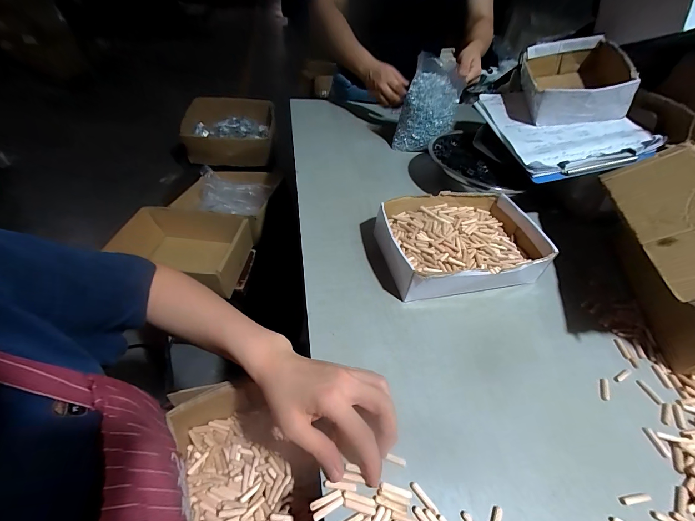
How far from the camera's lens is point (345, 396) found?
0.972 feet

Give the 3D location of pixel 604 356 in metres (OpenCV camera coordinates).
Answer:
(0.342, 0.128, 0.411)

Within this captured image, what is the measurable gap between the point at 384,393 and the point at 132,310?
11.31 inches

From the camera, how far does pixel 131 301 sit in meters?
0.337

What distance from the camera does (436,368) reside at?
383 mm

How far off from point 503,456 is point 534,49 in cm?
80.3

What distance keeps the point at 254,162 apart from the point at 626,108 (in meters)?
0.989

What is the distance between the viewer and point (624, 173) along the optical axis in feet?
1.606

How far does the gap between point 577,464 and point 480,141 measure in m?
0.552

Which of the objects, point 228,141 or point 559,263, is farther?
point 228,141

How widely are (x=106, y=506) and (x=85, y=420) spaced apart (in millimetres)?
54

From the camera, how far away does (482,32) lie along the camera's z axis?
2.486 ft

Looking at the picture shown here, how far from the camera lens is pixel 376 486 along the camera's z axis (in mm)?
291

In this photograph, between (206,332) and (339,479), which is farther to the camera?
(206,332)

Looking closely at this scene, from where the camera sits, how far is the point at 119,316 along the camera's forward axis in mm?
334

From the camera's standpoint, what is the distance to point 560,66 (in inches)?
27.29

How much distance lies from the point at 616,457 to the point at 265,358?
38.6 centimetres

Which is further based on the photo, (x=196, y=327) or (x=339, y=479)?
(x=196, y=327)

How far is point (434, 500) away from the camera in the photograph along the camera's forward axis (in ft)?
0.949

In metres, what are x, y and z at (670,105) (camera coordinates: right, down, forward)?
(0.556, -0.268, 0.533)

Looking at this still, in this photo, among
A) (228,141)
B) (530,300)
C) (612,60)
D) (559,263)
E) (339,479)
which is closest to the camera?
(339,479)

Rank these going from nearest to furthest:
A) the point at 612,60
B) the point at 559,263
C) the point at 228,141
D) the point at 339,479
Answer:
the point at 339,479, the point at 559,263, the point at 612,60, the point at 228,141

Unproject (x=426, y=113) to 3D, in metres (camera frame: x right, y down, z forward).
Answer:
(0.176, -0.329, 0.694)
